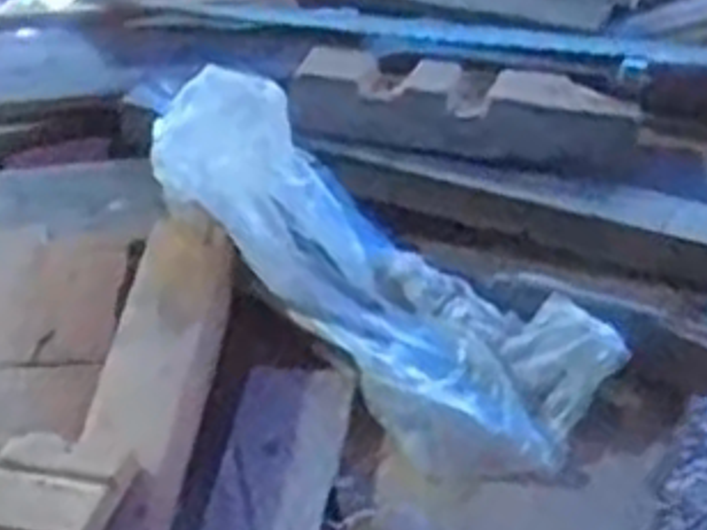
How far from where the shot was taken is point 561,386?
1.885 feet

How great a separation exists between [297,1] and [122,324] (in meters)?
0.307

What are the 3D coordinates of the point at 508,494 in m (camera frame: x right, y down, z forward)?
(0.064, 0.094, 0.557)

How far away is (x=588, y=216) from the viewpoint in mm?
640

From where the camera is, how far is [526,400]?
0.577 metres

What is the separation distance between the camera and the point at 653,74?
72.8cm

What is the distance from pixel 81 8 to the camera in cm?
83.1

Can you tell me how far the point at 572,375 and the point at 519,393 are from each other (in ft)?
0.078

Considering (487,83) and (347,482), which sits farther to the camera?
(487,83)

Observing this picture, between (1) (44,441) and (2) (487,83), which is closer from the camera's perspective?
(1) (44,441)

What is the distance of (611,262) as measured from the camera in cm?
64.7

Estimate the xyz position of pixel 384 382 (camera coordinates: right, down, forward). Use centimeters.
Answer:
(1.3, 5.0, 57.7)

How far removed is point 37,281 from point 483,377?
21.1 cm

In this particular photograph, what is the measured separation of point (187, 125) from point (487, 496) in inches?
8.67

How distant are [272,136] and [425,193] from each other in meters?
0.083

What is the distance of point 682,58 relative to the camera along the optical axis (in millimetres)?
723

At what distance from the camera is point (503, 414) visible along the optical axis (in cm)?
56.7

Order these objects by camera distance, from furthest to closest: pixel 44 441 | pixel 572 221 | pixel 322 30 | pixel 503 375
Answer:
pixel 322 30 > pixel 572 221 > pixel 503 375 > pixel 44 441

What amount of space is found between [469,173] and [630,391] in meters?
0.141

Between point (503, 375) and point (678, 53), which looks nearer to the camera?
point (503, 375)

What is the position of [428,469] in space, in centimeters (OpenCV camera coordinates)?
(3.1, 8.5, 56.7)

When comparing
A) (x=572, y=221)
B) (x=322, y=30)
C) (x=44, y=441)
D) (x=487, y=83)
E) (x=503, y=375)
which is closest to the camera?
(x=44, y=441)

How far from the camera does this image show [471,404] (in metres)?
0.568
